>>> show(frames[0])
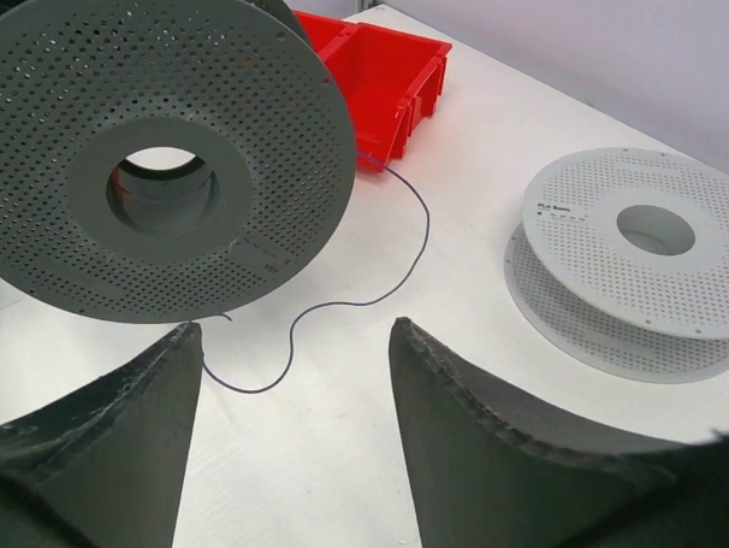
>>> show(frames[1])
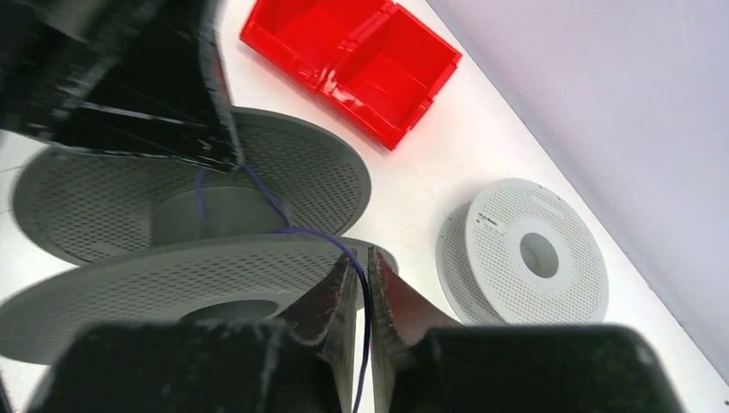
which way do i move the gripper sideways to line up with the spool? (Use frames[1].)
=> right
